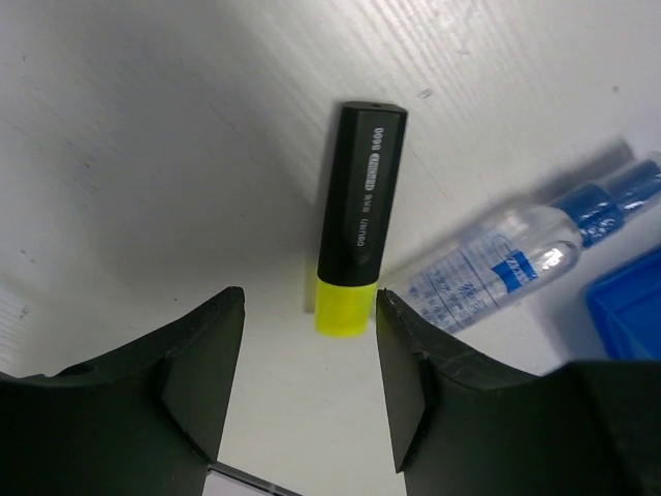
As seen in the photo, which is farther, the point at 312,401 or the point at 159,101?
the point at 312,401

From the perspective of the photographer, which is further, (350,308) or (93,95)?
(350,308)

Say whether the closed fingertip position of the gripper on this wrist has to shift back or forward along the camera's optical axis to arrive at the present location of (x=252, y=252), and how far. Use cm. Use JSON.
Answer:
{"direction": "forward", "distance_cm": 2.8}

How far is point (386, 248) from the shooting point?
185 mm

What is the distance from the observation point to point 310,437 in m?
0.271

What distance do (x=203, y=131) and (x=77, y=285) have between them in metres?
0.093

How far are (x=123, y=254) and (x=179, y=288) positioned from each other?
2.8 centimetres

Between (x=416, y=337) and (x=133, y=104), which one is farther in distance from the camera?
(x=133, y=104)

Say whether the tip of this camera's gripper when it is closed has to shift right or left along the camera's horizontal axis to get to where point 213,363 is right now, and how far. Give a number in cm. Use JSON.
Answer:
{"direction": "left", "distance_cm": 2.5}

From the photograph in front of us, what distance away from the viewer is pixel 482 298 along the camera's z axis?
0.167 m

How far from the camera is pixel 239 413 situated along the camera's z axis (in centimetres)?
24.6

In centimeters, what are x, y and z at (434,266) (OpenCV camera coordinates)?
(5.0, 0.6, 18.0)

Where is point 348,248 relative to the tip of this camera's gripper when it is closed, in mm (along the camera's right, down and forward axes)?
(16, -18, 14)

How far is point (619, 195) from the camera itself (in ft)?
0.516

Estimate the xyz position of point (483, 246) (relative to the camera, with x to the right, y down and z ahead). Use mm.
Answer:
(68, -2, 169)

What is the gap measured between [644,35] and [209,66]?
15.2cm

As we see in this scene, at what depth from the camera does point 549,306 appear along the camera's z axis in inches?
8.72

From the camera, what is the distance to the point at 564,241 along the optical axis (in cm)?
16.0

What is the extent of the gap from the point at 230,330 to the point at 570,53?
153 millimetres

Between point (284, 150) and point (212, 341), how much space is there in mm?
76

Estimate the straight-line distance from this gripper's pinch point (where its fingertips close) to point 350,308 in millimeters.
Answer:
37

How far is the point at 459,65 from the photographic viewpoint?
141mm

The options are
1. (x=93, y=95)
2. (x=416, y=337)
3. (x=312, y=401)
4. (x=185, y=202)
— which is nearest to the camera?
(x=416, y=337)

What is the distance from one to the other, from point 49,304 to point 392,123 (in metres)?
0.167

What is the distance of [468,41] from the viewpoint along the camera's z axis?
137 millimetres

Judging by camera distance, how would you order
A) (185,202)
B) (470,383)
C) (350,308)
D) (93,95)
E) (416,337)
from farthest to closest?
(350,308) → (185,202) → (93,95) → (416,337) → (470,383)

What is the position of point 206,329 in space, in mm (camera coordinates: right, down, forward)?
(-30, 20, 105)
